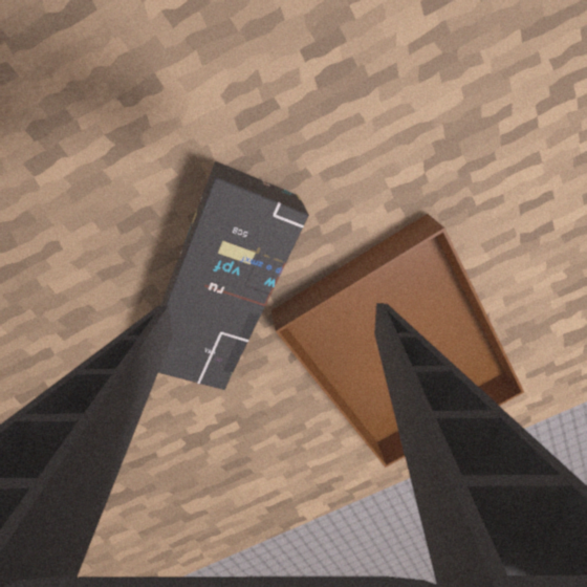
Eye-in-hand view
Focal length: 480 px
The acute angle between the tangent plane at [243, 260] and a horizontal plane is 0°.
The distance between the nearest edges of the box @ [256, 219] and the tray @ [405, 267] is 20 mm.
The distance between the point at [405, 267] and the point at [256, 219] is 148 mm.
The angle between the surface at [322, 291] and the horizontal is 90°.
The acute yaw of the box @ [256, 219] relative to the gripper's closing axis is 64°.
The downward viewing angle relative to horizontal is 60°.
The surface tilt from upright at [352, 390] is 90°.
